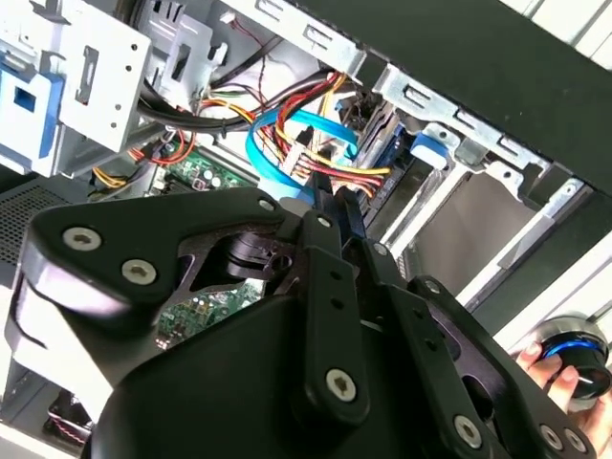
Work out whether the surface at (267, 102) or the surface at (200, 353) is the more distant one.
(A) the surface at (267, 102)
(B) the surface at (200, 353)
Answer: A
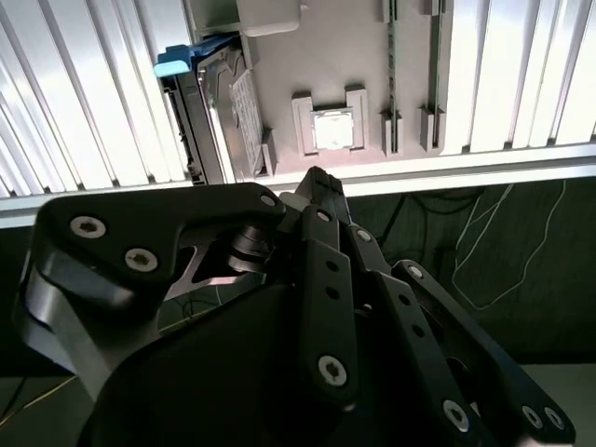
Work out whether the surface at (415, 60) or the surface at (228, 108) is the more distant one.
(A) the surface at (228, 108)
(B) the surface at (415, 60)
Answer: B
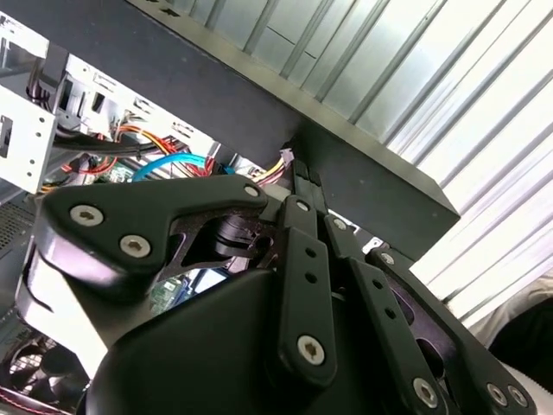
Work out whether the surface at (174, 316) or the surface at (126, 148) is the more distant one.
(A) the surface at (174, 316)
(B) the surface at (126, 148)
Answer: B
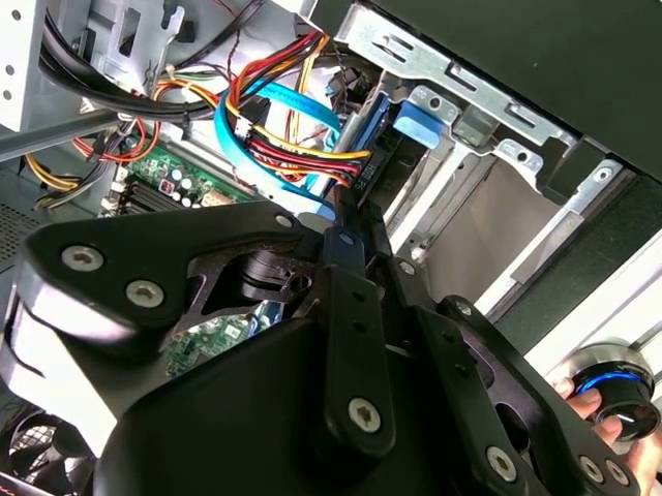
Work out whether the surface at (293, 426) or the surface at (468, 120) is the more distant one.
(A) the surface at (293, 426)
(B) the surface at (468, 120)
Answer: B
